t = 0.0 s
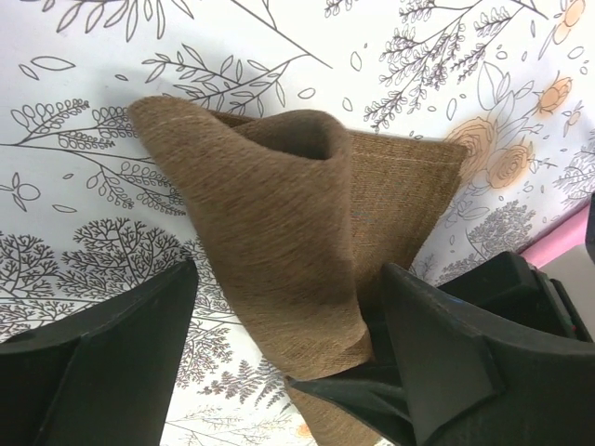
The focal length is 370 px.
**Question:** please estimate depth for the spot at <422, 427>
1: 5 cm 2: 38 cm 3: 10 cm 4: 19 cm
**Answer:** 3: 10 cm

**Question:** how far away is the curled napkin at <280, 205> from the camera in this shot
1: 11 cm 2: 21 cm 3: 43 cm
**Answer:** 1: 11 cm

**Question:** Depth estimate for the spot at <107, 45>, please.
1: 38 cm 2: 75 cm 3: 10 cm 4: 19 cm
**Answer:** 3: 10 cm

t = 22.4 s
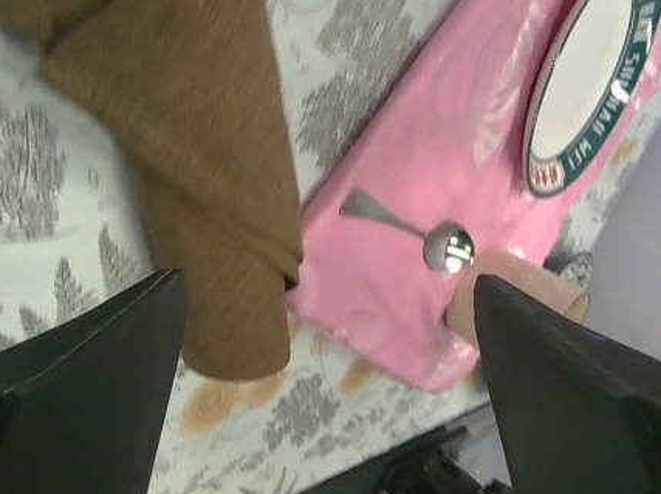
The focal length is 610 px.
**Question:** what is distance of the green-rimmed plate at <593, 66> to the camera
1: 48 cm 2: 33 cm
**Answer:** 1: 48 cm

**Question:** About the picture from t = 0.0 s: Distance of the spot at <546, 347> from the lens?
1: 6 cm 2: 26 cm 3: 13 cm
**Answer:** 1: 6 cm

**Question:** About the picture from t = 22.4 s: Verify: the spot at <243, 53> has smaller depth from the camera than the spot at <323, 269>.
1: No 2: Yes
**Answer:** 2: Yes

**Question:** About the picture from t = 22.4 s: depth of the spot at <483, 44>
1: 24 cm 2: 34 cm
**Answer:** 2: 34 cm

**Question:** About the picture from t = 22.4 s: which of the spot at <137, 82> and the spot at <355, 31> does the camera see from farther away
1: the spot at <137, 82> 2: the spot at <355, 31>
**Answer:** 2: the spot at <355, 31>

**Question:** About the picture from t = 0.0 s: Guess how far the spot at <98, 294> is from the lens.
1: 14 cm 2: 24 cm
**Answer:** 1: 14 cm

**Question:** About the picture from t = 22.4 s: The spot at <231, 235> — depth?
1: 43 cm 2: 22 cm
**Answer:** 2: 22 cm

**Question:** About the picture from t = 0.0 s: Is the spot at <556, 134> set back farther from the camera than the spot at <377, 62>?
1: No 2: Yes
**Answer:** 2: Yes

